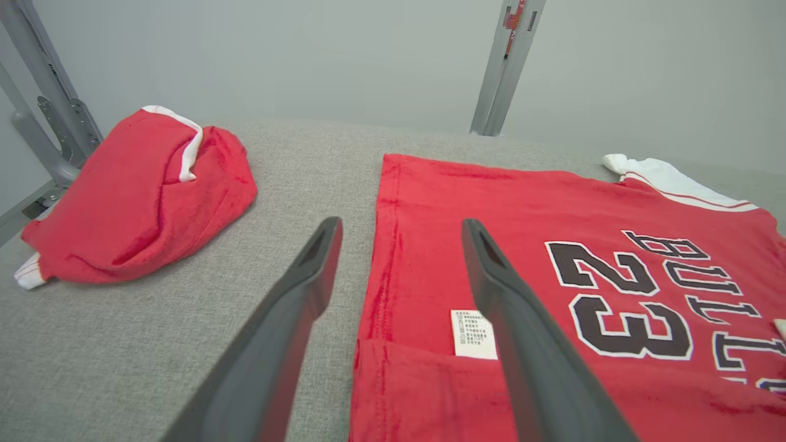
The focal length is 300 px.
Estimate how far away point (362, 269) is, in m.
0.220
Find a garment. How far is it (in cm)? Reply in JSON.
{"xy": [162, 189], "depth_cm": 21.6}
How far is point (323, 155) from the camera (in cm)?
33.7
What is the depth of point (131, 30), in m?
0.610
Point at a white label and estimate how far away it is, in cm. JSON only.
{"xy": [473, 332], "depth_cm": 18.8}
